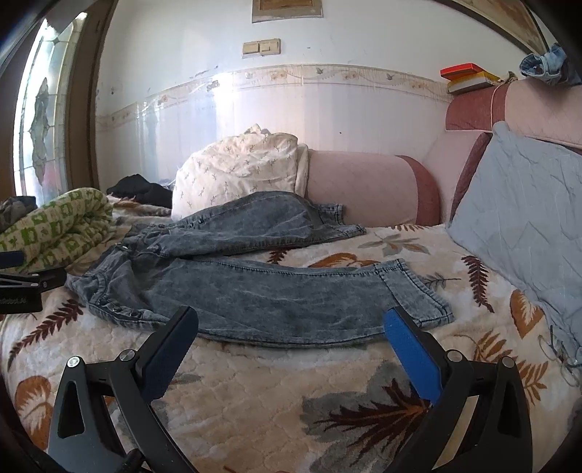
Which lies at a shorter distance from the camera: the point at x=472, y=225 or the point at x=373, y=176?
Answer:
The point at x=472, y=225
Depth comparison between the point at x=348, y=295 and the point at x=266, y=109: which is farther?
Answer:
The point at x=266, y=109
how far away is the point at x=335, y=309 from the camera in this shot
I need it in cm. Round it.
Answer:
Approx. 28 cm
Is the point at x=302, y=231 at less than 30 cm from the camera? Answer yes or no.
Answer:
No
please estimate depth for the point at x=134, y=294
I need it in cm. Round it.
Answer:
Approx. 26 cm
